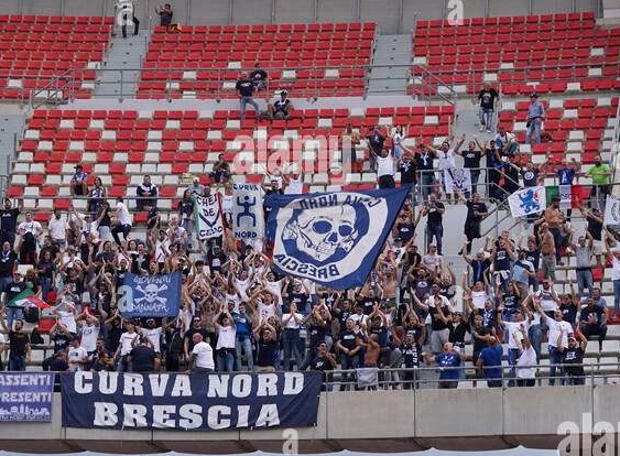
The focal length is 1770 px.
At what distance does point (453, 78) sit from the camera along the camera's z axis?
44000 mm

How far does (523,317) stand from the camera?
29.8m

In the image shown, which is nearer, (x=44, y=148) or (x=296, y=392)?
(x=296, y=392)

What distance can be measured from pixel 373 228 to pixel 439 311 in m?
1.99

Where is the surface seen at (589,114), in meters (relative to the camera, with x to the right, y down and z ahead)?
(6.53, -2.66, 41.29)

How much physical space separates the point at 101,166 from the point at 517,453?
41.3ft

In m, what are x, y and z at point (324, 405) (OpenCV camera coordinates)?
(0.24, 2.95, 29.38)

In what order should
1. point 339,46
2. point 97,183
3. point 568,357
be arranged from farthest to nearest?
1. point 339,46
2. point 97,183
3. point 568,357

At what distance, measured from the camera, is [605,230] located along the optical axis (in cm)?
3197

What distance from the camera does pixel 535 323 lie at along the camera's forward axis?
1169 inches

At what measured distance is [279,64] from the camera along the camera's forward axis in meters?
45.1

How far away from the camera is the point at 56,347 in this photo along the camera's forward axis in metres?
30.4

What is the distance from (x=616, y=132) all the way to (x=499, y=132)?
282 cm

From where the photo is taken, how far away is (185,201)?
111ft

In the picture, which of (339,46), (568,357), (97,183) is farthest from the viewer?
(339,46)

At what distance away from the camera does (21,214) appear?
1341 inches

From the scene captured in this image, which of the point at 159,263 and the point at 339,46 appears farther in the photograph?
the point at 339,46

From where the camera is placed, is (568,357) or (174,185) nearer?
(568,357)

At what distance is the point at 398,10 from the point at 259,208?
1551 cm

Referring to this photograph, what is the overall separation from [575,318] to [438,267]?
279cm

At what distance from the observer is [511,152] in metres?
35.4

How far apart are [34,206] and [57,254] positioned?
20.4ft

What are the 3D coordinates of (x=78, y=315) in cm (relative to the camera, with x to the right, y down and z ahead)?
(-407, 154, 3107)
